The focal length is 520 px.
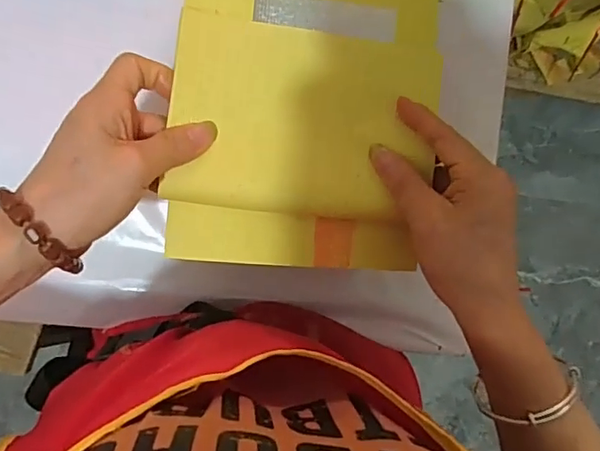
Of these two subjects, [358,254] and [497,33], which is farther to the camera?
[497,33]

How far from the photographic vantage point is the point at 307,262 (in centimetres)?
32.4

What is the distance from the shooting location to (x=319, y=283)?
0.461 meters

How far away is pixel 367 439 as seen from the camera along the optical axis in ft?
0.685

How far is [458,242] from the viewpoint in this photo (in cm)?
28.1

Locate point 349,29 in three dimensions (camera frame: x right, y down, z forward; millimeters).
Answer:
(31, -122, 315)

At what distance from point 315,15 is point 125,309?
0.885 feet

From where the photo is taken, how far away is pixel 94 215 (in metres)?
0.248

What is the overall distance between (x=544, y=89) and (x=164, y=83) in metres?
1.250

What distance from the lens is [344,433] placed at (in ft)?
0.692

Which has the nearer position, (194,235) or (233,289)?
(194,235)

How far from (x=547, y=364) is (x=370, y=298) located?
188mm

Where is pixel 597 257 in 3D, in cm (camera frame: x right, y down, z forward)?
(85.6, 8.9, 149.9)

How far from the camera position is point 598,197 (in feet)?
4.870

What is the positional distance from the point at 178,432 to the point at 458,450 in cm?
11.1

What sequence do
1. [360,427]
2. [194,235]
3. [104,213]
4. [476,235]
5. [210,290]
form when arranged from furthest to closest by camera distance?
[210,290] > [194,235] > [476,235] > [104,213] > [360,427]

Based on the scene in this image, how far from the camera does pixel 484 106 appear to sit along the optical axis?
45.1 centimetres

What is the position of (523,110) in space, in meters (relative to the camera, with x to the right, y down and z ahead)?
(0.587, -0.304, 1.342)

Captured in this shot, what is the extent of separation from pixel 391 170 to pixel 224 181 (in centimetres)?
9.7

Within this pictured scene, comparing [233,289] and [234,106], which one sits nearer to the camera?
[234,106]

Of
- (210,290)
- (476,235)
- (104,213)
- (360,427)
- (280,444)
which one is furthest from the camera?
(210,290)

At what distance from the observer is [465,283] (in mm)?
281

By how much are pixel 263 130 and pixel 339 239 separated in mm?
83
